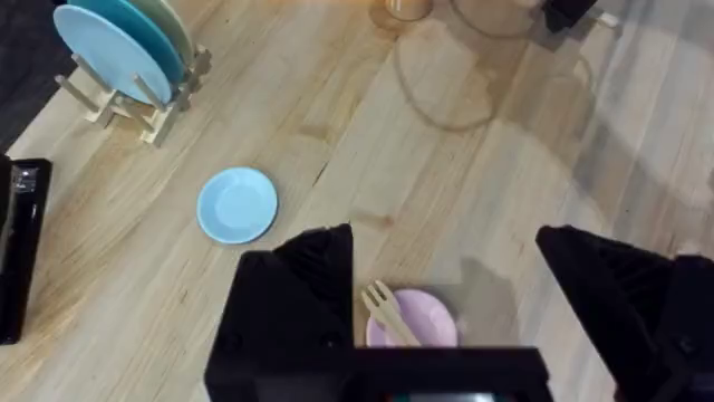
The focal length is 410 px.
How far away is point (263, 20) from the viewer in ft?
1.581

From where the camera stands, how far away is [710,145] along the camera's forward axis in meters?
0.418

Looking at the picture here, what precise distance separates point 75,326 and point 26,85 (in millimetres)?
1569

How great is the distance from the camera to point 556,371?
356 mm

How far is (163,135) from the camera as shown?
433mm

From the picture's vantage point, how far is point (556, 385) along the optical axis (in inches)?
13.85

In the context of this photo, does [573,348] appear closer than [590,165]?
Yes

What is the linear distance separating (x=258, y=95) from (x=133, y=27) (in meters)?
0.133

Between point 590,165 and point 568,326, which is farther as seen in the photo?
point 590,165

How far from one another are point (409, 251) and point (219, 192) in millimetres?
200

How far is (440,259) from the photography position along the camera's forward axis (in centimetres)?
39.0

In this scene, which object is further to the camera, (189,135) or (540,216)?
(189,135)

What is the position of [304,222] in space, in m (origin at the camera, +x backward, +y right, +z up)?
(-0.405, -0.050, -0.018)

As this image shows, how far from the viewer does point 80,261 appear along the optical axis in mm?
399

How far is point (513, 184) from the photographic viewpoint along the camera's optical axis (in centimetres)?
41.0

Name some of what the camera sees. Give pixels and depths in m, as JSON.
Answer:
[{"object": "fork", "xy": [388, 310], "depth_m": 0.360}, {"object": "pink plate", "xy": [424, 318], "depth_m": 0.367}]

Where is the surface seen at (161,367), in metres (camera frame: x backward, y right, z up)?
(-0.367, -0.174, -0.147)

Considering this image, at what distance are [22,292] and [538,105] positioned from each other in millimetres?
550
